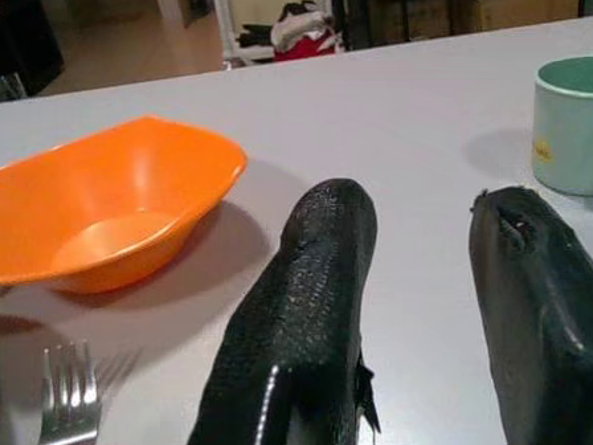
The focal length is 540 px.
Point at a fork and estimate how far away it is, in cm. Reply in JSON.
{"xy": [61, 425], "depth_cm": 24.1}
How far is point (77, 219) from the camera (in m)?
0.372
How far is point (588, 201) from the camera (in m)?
0.365
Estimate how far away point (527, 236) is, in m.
0.076
